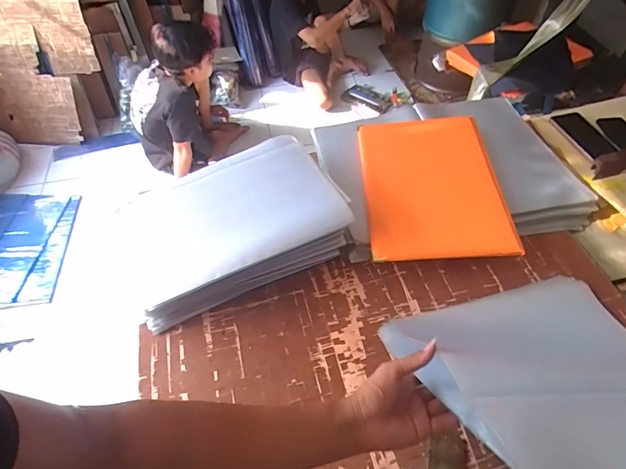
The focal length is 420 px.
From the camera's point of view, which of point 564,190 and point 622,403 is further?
point 564,190

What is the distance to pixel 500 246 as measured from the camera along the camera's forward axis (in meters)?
0.688

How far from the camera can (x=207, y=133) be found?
241.4 cm

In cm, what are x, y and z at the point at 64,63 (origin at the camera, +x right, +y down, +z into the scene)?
(-131.3, -90.5, 221.7)

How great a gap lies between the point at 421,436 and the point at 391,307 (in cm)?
23.4

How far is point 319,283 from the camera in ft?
2.394

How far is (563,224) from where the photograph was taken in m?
0.793

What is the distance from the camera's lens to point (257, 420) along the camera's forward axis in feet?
1.406

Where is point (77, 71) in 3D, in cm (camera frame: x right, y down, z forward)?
(-126.3, -87.3, 224.4)

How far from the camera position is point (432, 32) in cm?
258.5

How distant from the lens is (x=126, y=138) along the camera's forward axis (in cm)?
248.2

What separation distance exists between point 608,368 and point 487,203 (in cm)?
32.7

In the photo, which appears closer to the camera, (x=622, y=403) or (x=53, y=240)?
(x=622, y=403)

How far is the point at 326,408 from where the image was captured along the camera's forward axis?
464 millimetres

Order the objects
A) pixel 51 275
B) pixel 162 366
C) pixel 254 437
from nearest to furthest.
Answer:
pixel 254 437 < pixel 162 366 < pixel 51 275

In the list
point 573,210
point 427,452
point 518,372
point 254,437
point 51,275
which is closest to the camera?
point 254,437

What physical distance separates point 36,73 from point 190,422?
246.5 cm

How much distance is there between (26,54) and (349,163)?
2166mm

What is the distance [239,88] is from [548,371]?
2520 millimetres

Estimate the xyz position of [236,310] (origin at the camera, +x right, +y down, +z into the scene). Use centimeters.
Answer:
(-12.8, 12.8, 70.3)

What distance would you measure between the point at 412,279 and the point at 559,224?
304mm

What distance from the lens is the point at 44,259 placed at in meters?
1.934

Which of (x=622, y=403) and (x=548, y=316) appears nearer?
(x=622, y=403)
